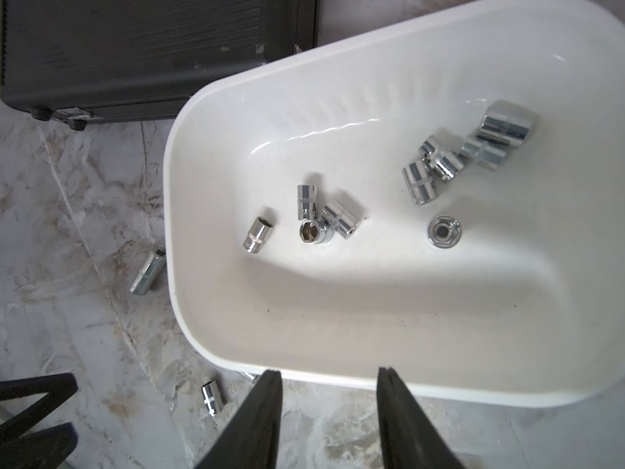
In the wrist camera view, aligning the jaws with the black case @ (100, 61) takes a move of 180 mm left and 108 mm up.
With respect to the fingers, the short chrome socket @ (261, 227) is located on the left.
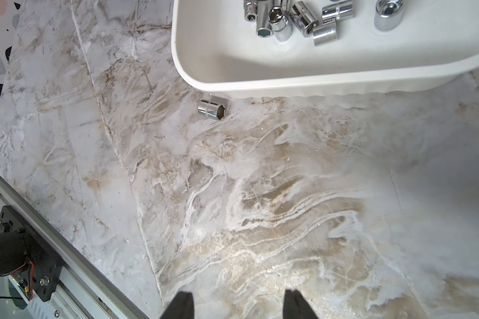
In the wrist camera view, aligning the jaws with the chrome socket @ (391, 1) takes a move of 116 mm right and 110 mm up.
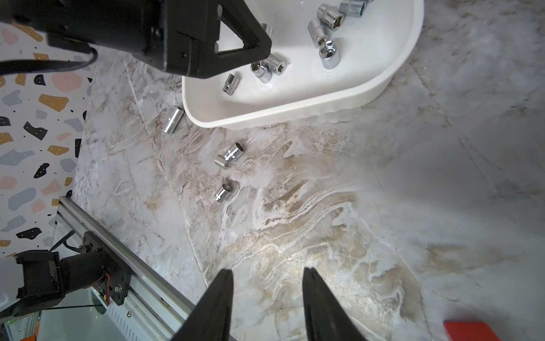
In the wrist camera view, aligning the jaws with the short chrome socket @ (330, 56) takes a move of 65 mm right and 98 mm up.
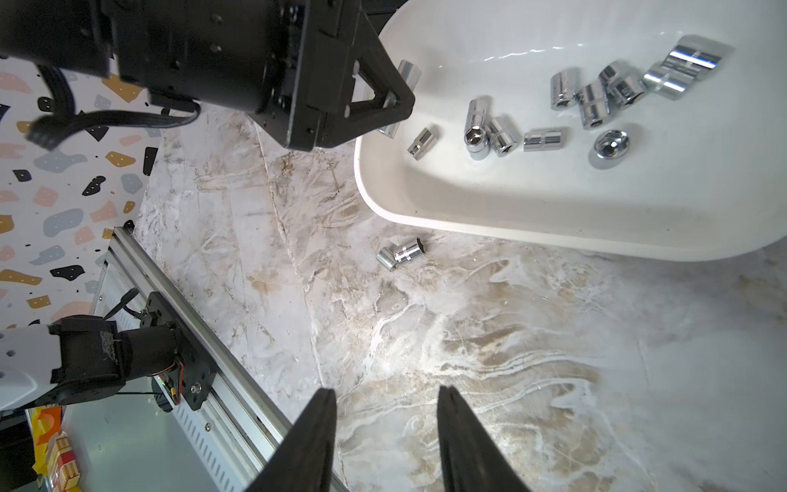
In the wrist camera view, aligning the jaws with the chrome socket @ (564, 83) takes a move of 131 mm right and 97 mm up.
